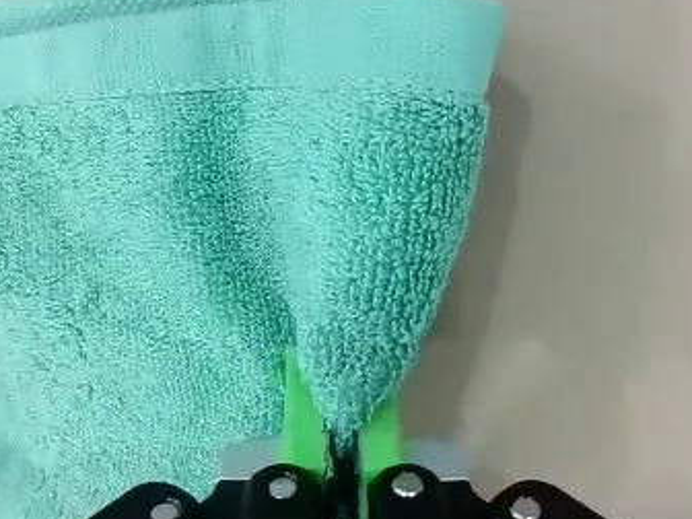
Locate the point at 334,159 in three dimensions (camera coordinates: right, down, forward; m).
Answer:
(-0.002, -0.018, 0.133)

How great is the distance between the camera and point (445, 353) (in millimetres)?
174

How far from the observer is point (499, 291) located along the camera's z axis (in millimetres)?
166

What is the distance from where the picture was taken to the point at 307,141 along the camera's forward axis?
0.136 metres

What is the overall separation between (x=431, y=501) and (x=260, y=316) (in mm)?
64

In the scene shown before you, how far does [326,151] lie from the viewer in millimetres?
134

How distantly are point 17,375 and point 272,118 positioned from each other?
0.298 feet

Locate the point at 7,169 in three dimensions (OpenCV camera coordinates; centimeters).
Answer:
(-7.7, -1.9, 15.8)

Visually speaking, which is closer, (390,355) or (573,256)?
(390,355)

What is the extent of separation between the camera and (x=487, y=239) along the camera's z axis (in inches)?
6.45

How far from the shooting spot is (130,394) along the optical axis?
163 millimetres

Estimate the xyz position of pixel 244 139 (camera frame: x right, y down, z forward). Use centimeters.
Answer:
(-2.0, -2.3, 14.2)

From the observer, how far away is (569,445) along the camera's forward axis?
0.173 metres

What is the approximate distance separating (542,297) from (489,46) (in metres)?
0.061

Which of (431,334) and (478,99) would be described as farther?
(431,334)

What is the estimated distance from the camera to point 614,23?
14.4cm

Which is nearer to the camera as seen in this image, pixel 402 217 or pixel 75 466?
pixel 402 217

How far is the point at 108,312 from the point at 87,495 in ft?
0.163

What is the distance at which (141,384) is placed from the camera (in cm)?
16.2

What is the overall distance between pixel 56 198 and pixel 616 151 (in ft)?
0.399

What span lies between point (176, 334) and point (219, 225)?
0.027m
